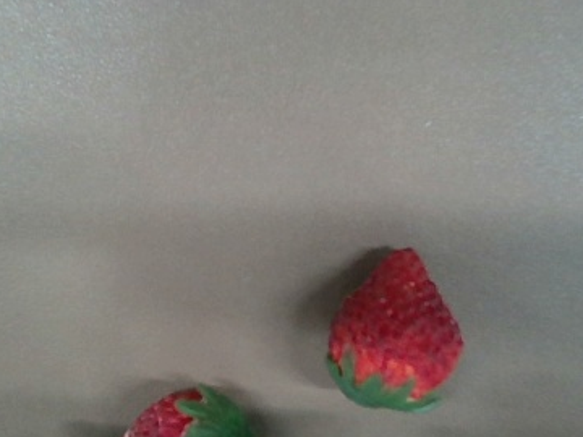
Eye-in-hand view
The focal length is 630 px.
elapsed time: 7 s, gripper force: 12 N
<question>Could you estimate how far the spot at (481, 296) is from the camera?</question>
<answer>16.8 cm</answer>
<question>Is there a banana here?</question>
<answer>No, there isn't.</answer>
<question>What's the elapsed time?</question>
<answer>7 s</answer>
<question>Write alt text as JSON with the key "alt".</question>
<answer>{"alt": "Two red strawberries with green leafy tops on a plain grey-brown surface"}</answer>
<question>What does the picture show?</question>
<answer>Two red strawberries with green leaves, possibly artificial, lie on a plain grey-brown surface, one of them cut off by the bottom edge.</answer>
